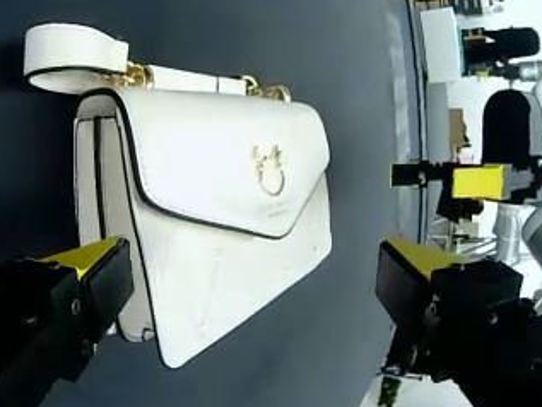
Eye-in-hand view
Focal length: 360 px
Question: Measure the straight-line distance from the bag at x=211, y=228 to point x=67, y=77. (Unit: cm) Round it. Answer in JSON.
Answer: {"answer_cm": 11}

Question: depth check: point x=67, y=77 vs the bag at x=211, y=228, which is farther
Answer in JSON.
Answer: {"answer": "bag at x=211, y=228"}

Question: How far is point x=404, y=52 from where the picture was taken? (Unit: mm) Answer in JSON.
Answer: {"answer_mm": 929}

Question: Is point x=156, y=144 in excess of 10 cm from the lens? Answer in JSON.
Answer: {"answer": true}

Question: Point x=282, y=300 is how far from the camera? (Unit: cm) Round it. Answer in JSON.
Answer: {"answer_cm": 38}

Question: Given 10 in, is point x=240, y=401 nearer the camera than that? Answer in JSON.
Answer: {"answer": false}

